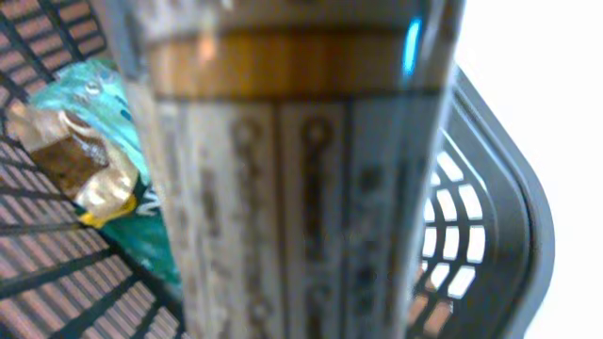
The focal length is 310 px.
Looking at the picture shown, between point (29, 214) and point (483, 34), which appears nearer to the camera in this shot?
point (29, 214)

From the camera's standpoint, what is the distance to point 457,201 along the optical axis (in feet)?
0.868

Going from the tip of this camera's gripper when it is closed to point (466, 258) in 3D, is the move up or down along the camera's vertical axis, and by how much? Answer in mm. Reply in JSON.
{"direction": "down", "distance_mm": 39}

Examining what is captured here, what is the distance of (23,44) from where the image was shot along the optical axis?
26.8 centimetres

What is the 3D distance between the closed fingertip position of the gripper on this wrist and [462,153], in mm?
193

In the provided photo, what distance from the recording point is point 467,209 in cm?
25.8

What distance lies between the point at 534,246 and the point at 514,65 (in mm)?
146

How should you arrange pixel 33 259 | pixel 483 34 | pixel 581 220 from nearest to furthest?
pixel 33 259, pixel 483 34, pixel 581 220

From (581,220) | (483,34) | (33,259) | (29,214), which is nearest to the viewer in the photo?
(33,259)

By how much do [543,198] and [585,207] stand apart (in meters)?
0.093

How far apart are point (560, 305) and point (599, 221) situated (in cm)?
14.4

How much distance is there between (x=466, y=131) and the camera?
0.220 m

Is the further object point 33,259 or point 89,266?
point 89,266

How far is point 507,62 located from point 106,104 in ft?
1.125

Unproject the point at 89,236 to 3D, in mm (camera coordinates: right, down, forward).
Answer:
(-186, 61, 270)

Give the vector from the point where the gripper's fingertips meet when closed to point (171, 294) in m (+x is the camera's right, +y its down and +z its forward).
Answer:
(-0.127, 0.090, 0.207)

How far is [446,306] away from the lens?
0.747ft

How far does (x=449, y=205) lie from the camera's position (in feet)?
0.897

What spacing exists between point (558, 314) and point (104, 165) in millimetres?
547

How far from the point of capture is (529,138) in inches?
10.82

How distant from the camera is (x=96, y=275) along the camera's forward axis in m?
0.229

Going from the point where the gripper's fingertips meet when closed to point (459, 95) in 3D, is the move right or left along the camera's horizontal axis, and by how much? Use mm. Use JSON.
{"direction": "right", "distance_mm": 113}

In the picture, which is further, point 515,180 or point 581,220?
point 581,220

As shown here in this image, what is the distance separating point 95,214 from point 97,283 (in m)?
0.090

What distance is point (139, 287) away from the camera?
27.4 cm

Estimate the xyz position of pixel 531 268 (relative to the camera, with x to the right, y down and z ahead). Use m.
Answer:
(0.161, 0.069, 0.209)

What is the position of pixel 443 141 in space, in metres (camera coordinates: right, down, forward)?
(0.114, -0.021, 0.239)
